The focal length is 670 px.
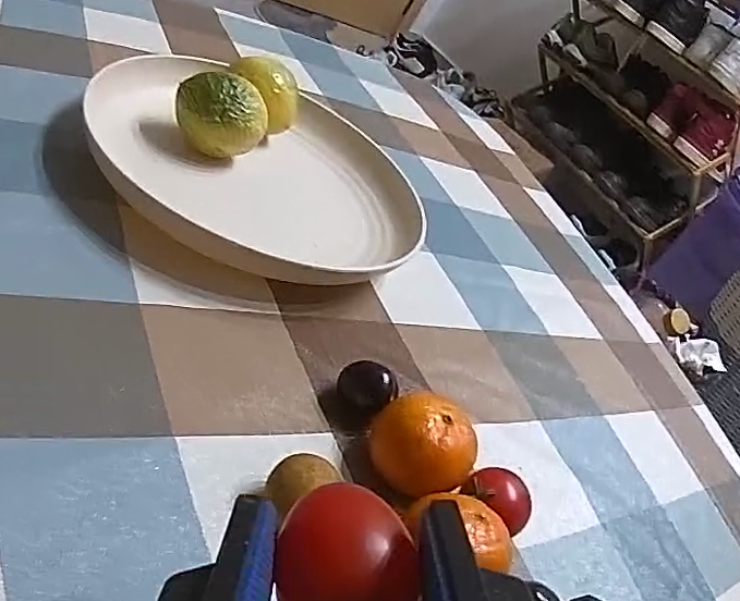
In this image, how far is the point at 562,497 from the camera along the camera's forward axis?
0.302 meters

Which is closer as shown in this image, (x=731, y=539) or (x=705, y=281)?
(x=731, y=539)

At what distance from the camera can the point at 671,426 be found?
0.417 m

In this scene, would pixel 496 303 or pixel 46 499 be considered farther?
pixel 496 303

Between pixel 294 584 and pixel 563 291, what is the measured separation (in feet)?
1.325

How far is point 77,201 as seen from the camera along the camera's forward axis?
281 mm

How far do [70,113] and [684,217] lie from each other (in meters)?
1.627

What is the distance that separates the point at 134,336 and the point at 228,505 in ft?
0.249

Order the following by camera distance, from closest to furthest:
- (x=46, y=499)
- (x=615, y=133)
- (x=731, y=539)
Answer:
(x=46, y=499) → (x=731, y=539) → (x=615, y=133)

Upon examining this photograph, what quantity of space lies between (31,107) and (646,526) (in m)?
0.397

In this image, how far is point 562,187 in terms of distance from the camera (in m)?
1.840

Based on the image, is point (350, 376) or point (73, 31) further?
point (73, 31)

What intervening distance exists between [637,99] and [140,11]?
1.494 meters

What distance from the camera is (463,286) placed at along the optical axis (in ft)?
1.321

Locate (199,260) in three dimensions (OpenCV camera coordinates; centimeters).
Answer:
(-7.6, -1.8, 29.6)

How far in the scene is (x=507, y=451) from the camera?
1.002ft

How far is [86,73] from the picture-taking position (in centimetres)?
37.1

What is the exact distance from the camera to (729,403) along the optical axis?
44.34 inches

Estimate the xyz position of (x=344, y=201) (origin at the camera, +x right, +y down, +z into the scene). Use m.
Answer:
(-0.015, -0.059, 0.395)

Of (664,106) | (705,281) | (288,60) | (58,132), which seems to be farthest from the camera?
(664,106)

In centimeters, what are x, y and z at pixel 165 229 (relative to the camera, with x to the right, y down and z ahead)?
(-8.7, -3.1, 27.8)

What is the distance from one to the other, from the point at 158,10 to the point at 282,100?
8.59 inches

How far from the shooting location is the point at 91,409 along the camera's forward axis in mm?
208
